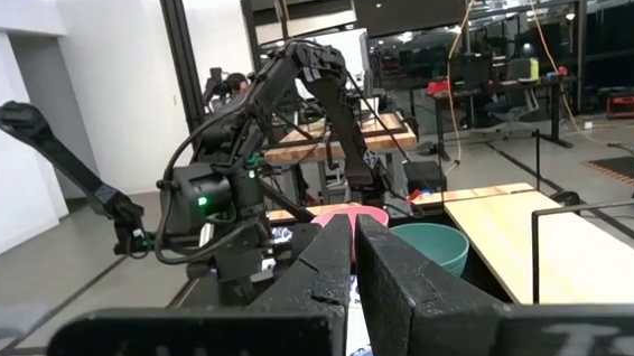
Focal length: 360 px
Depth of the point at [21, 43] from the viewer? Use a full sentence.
The camera is separated from the point at [21, 43] by 3.72 metres.
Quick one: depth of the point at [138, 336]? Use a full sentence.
Looking through the camera, the point at [138, 336] is about 0.04 metres away.
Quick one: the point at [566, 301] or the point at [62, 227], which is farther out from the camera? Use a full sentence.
Of the pair the point at [62, 227] and the point at [566, 301], the one farther out is the point at [62, 227].
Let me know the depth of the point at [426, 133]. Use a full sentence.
Relative to the camera, the point at [426, 133] sits at a depth of 4.15 metres.
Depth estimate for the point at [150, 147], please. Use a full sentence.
Along the camera's viewing axis, the point at [150, 147] is 4.03 metres out.
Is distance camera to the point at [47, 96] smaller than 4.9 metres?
yes
